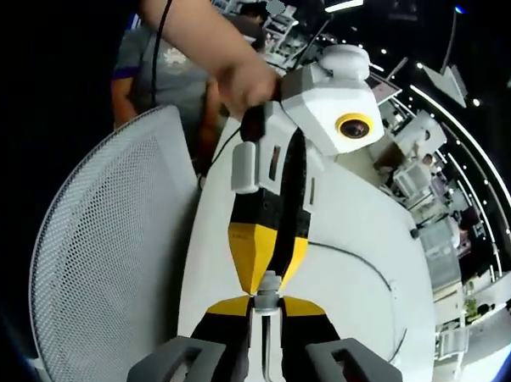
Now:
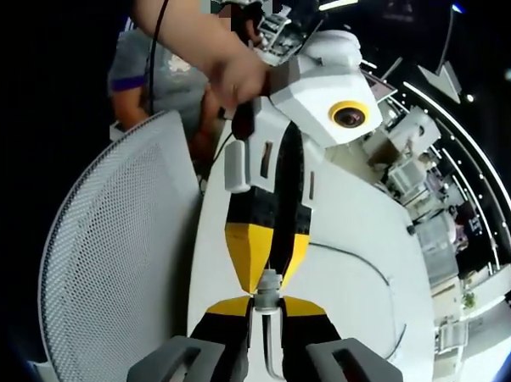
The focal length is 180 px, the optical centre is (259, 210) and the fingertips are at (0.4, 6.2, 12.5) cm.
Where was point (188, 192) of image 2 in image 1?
[186, 188]
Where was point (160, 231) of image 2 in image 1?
[155, 225]
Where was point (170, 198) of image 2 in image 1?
[166, 193]
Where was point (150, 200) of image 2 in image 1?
[146, 193]
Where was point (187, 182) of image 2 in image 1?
[184, 177]
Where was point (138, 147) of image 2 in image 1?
[135, 140]
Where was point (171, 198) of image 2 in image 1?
[168, 193]
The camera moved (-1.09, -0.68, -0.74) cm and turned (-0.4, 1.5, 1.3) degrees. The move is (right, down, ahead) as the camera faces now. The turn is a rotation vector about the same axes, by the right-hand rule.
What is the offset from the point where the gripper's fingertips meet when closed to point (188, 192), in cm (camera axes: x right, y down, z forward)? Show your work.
Same point in image 1: (186, 188)
Lens distortion: small
With the camera's turn undone = (186, 188) rotated by (0.4, -1.5, -1.3) degrees = (180, 188)
Shift in x = 180 − 188 = -8 px, too small to triangulate
Estimated depth ≈ 30.6 cm
Right of the camera ≈ -12.8 cm
Down from the camera ≈ -3.1 cm
From the fingertips = (right, down, depth) − fingertips = (-12.8, -3.1, 30.6) − (0.4, 6.2, 12.5) = (-13.2, -9.3, 18.1) cm
Between the fingers? no
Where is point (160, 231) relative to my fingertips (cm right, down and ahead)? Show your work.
Same point in image 1: (155, 225)
Lens distortion: too large to triangulate
Estimated depth ≈ 23.2 cm
Right of the camera ≈ -14.3 cm
Down from the camera ≈ 3.1 cm
From the fingertips = (right, down, depth) − fingertips = (-14.3, 3.1, 23.2) − (0.4, 6.2, 12.5) = (-14.7, -3.1, 10.7) cm
Between the fingers? no
